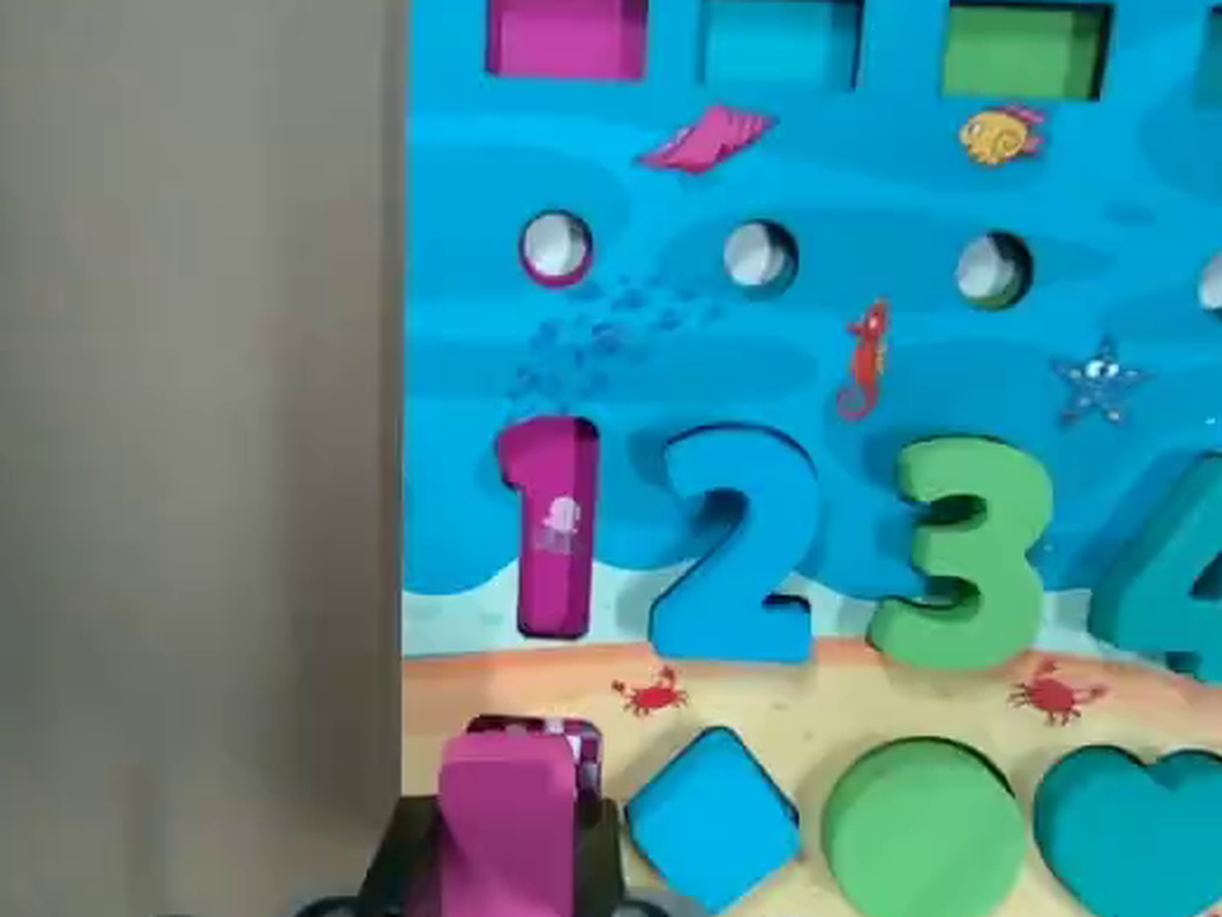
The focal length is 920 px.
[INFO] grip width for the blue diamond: 0.028 meters
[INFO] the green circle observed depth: 0.169 meters
